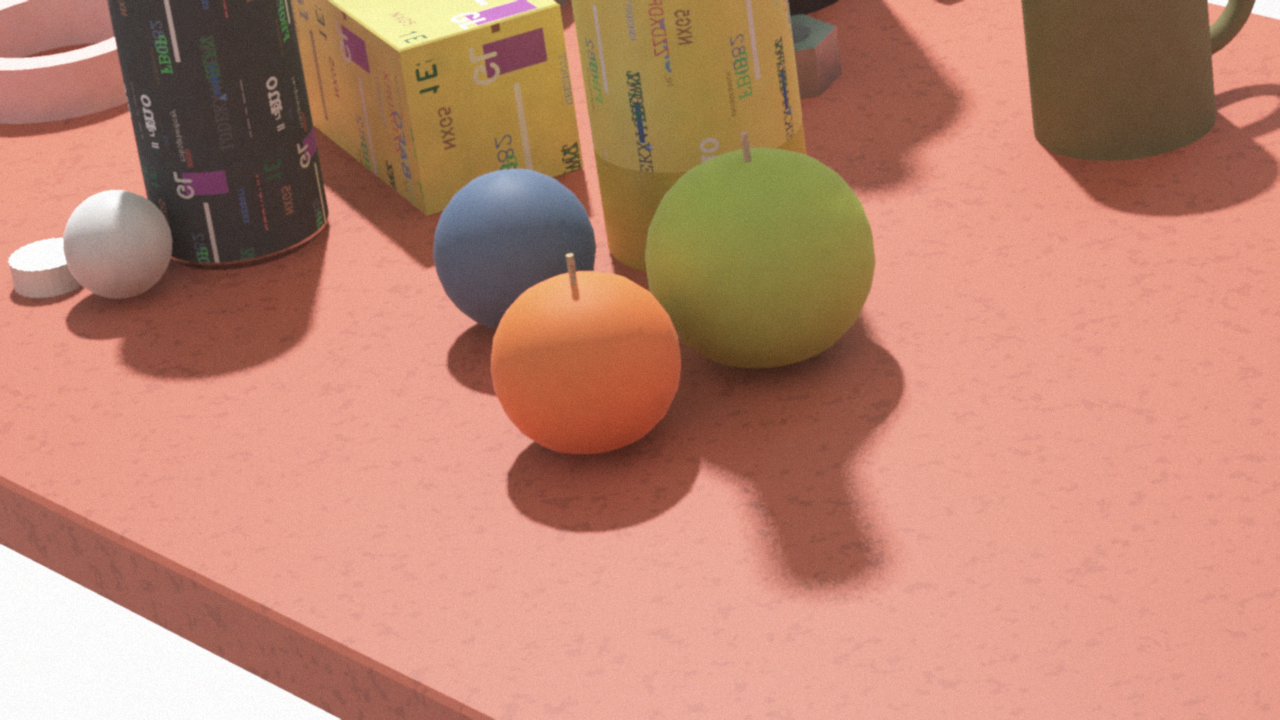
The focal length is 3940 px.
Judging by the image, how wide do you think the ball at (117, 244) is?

4 cm.

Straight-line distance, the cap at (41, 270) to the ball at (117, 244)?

4 cm.

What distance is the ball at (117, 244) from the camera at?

143 cm.

